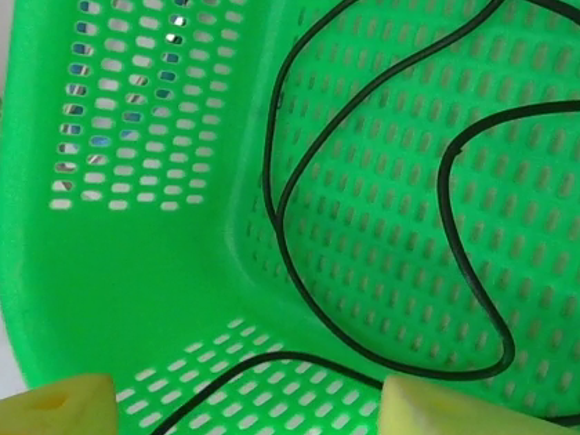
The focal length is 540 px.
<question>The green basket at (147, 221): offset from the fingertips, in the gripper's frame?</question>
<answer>left 4.2 cm / down 3.6 cm / forward 13.3 cm</answer>
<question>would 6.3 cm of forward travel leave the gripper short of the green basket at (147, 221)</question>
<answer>yep</answer>
